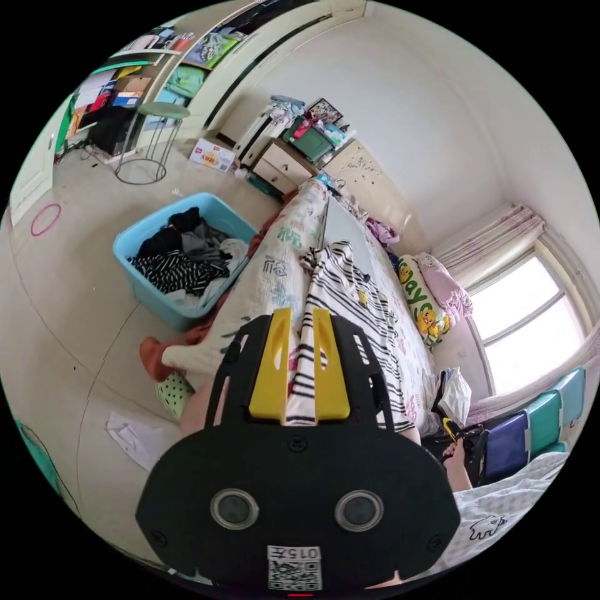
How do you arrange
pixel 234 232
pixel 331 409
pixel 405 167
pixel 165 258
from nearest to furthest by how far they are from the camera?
1. pixel 331 409
2. pixel 165 258
3. pixel 234 232
4. pixel 405 167

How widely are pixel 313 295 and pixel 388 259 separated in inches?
73.83

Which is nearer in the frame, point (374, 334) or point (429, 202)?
point (374, 334)

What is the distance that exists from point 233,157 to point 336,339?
1919 mm

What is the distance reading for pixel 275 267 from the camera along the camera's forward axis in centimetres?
45.5

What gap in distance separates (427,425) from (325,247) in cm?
131.5

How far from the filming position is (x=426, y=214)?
6.497ft

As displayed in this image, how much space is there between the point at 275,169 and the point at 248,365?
193.9 cm

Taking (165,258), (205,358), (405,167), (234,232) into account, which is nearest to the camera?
(205,358)

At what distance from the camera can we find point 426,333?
150.6 centimetres

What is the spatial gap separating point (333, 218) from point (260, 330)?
110.5 cm

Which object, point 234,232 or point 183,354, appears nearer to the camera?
point 183,354

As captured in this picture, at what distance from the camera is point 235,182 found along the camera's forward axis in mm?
1354

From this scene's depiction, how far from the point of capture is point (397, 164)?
5.177 feet

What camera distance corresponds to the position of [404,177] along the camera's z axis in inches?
65.94

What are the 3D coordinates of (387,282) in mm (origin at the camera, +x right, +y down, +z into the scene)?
(694, -188, 1315)

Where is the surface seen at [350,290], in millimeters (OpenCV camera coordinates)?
(181, -57, 639)

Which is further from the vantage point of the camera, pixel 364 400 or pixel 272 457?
pixel 364 400

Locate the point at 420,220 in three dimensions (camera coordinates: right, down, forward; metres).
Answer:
(1.741, -1.261, 2.053)

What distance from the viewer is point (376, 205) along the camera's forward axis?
77.24 inches

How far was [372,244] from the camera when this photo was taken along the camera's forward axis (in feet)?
5.363

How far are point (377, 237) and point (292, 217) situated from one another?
65.53 inches

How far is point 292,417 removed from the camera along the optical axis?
272mm
